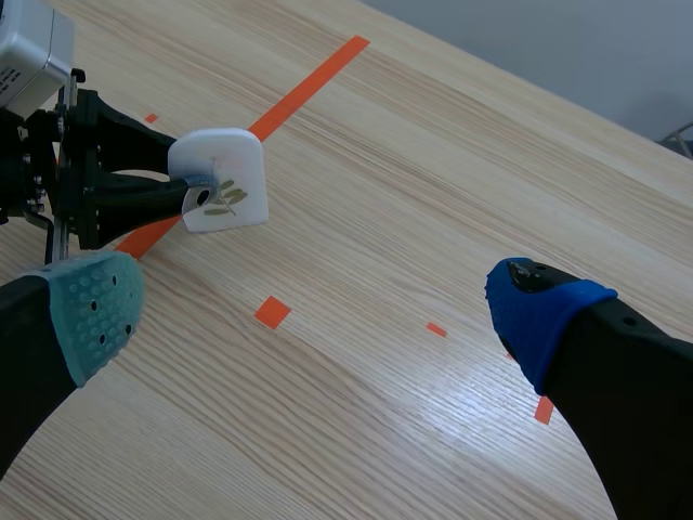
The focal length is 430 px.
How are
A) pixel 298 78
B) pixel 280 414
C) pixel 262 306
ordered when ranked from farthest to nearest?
pixel 298 78 → pixel 262 306 → pixel 280 414

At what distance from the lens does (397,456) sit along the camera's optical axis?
273 millimetres

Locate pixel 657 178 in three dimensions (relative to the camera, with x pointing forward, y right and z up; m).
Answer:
(0.440, 0.320, 0.084)

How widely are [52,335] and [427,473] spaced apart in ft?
0.818

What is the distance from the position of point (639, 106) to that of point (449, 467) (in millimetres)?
1427

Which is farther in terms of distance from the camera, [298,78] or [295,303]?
[298,78]

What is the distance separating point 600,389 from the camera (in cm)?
8.0

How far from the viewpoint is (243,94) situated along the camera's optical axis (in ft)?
1.331

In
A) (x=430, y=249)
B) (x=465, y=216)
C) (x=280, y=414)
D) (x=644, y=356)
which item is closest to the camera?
(x=644, y=356)

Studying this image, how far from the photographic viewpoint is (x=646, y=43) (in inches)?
43.70

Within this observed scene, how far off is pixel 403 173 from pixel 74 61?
328 millimetres

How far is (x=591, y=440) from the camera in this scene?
8.3 centimetres

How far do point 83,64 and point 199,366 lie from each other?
0.319 metres

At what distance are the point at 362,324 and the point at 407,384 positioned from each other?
0.173 ft

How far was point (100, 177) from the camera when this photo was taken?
227mm

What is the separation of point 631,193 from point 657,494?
1.428ft

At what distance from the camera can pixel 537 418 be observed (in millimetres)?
299

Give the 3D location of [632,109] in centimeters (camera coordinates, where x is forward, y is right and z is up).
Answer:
(129.1, 86.3, 45.6)

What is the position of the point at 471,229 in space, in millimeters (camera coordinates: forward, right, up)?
(371, 103, 25)

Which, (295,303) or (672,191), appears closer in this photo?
(295,303)

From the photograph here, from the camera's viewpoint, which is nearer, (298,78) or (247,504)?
(247,504)

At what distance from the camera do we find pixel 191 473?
0.249m

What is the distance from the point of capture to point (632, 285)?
0.370 m
